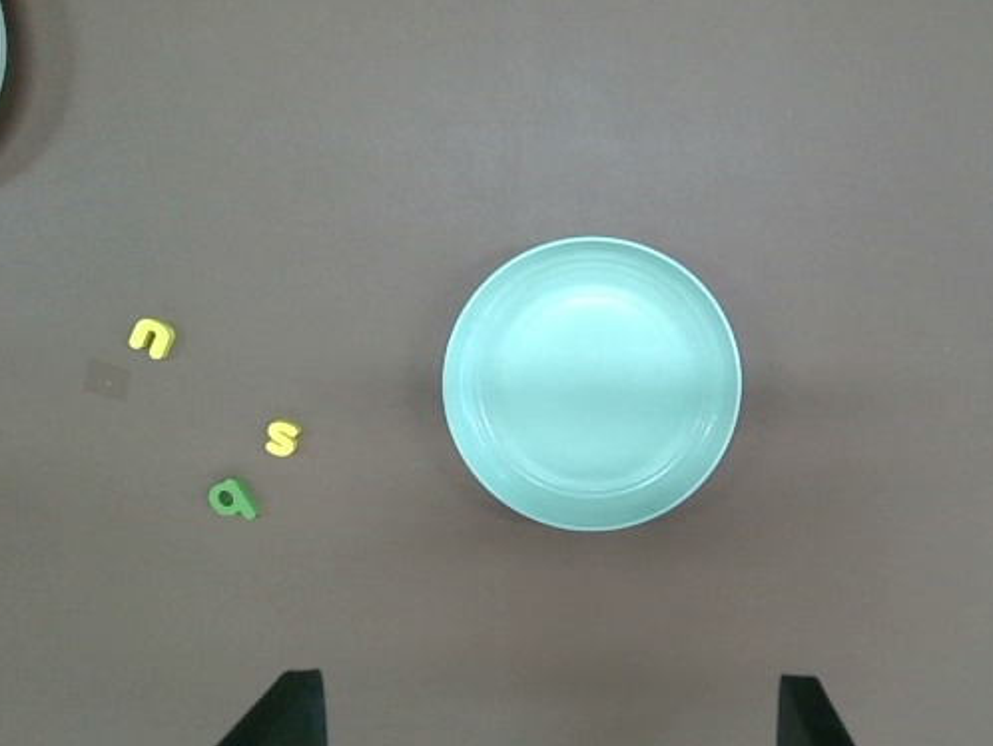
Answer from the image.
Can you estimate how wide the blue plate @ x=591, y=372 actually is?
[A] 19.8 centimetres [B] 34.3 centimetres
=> A
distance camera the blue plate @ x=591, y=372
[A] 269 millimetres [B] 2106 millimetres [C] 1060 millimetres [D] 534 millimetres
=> D
